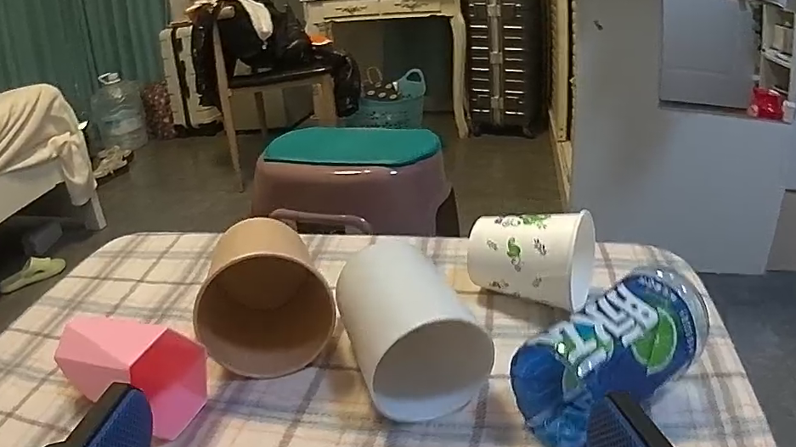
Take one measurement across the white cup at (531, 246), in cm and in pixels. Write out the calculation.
Real span ~ 5.9 cm
Endpoints: (531, 215), (531, 299)
Span in the image = 299 - 215 = 84 px
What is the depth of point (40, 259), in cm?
152.6
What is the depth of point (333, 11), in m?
2.311
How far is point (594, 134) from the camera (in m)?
1.147
